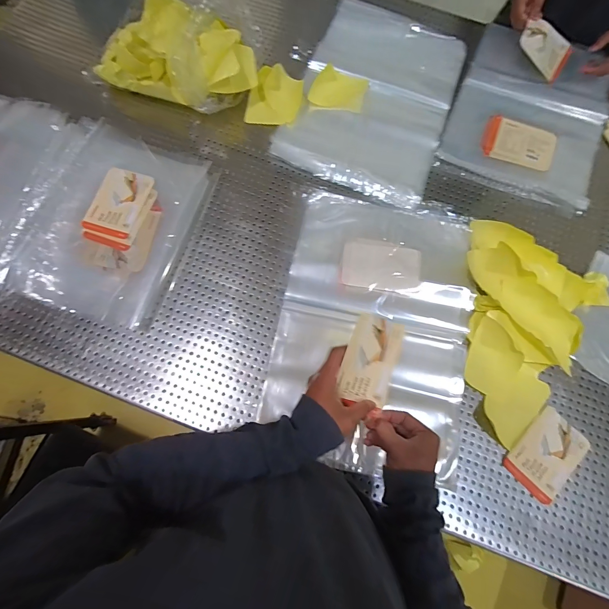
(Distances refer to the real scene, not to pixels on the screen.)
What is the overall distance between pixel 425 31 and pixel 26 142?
849 mm

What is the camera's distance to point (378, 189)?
647mm

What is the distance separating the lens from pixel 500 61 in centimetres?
73.8

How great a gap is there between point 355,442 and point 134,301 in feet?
1.394

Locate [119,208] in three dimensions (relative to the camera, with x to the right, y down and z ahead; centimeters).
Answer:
(-32.6, -17.0, 58.6)

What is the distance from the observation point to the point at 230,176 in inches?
25.18

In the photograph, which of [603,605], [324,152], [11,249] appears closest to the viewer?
[11,249]

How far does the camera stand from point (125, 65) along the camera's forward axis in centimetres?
62.9

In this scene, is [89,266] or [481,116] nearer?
[89,266]

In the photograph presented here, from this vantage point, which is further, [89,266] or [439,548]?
[89,266]

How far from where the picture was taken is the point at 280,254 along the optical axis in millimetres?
613

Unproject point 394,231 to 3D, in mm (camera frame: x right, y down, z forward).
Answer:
(163, -132, 604)

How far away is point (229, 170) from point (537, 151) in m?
0.615

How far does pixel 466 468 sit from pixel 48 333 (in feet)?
2.325

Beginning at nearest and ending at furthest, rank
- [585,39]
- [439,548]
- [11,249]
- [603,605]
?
[439,548] → [11,249] → [585,39] → [603,605]

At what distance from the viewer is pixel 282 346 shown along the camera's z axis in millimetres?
554

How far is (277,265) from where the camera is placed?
608 mm

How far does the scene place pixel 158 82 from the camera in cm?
64.3

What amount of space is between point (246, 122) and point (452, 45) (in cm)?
50.5

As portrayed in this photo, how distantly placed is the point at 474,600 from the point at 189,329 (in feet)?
4.698

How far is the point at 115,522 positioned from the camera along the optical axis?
276 millimetres

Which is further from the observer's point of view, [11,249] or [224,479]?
[11,249]

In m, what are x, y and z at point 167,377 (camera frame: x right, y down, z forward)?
(-0.223, 0.118, 0.541)
